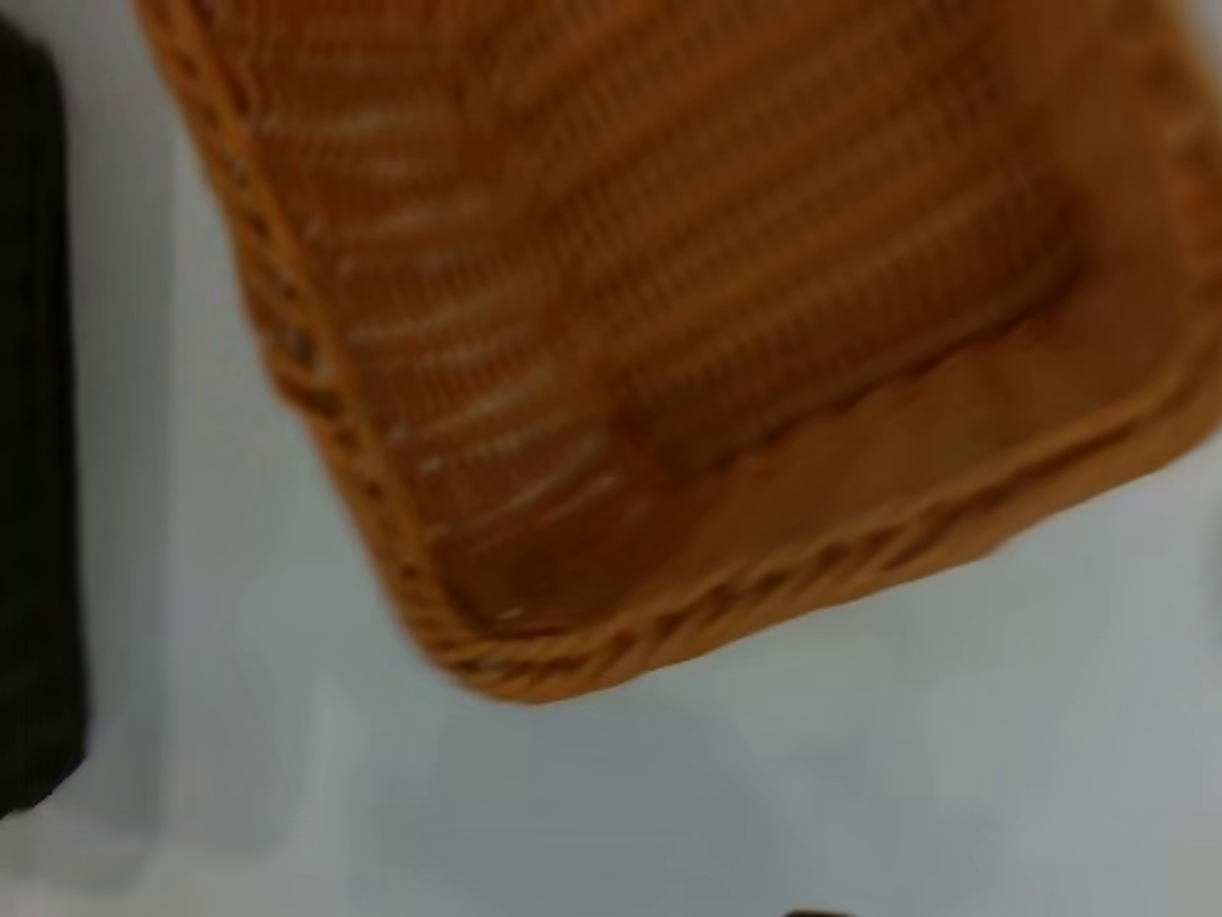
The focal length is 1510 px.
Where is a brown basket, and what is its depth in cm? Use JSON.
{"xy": [691, 324], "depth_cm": 39.0}
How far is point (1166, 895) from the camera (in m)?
0.37
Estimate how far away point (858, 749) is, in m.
0.40
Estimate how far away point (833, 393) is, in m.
0.38
